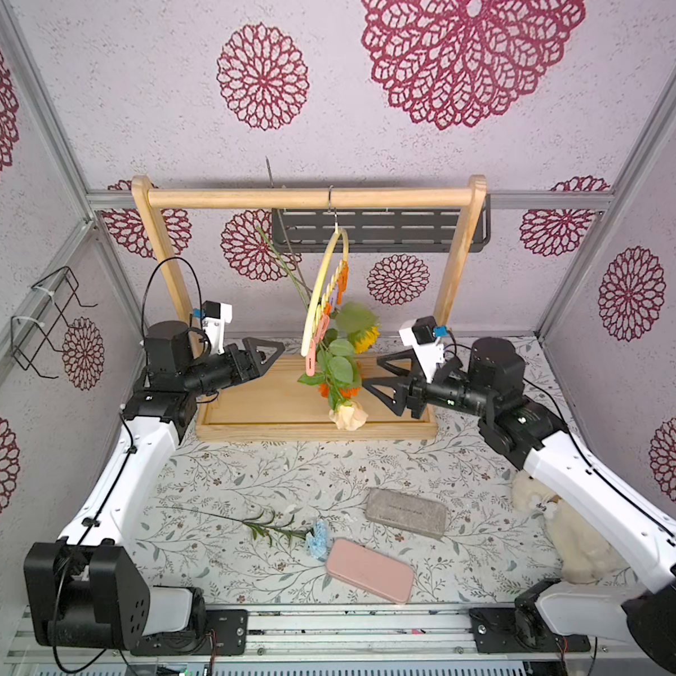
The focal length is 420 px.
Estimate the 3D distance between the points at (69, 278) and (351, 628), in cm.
88.6
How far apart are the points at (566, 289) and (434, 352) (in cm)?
75.6
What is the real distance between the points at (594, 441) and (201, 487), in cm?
96.4
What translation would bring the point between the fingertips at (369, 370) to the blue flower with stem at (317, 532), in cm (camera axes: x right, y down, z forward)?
-8.8, 31.7, 13.3
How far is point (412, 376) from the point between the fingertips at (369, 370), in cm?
9.1
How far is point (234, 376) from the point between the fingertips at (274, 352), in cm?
10.2
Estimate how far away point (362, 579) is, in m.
0.791
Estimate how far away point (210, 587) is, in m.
0.808
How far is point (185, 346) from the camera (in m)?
0.614
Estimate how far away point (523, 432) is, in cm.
53.2
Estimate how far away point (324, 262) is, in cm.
64.3
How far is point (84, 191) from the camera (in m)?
0.918
